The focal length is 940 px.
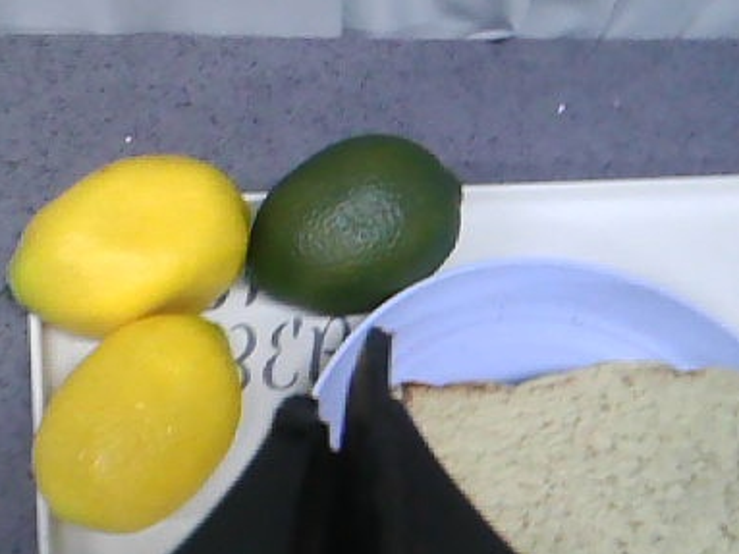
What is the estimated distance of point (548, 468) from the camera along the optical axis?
0.32 metres

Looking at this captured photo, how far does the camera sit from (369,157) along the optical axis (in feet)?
1.14

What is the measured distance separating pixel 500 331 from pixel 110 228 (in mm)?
170

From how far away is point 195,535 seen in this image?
0.09m

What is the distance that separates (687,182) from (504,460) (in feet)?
0.68

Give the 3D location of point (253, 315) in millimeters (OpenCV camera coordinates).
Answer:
(-46, 15, 377)

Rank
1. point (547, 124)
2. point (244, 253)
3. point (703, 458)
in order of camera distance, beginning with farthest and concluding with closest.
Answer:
point (547, 124)
point (244, 253)
point (703, 458)

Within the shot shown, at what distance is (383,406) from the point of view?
11.5 centimetres

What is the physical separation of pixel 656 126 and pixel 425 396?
0.24 m

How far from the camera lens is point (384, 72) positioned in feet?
1.54

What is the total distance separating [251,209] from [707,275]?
218 mm

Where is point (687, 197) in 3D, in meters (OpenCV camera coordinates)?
(0.155, -0.039, 0.464)

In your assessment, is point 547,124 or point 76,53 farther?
point 547,124

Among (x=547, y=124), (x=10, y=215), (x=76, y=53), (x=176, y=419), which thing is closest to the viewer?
(x=176, y=419)

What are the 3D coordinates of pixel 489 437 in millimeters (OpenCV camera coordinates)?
(40, 54, 322)

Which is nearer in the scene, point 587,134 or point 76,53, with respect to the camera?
point 76,53

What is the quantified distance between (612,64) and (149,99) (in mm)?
248

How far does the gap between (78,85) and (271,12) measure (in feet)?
0.32

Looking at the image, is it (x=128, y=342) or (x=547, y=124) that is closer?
(x=128, y=342)

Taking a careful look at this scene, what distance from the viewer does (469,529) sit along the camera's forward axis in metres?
0.09

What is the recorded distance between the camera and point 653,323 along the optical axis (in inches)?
16.07

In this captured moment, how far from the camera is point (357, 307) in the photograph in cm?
36.3

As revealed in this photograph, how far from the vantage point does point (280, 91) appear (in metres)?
0.44
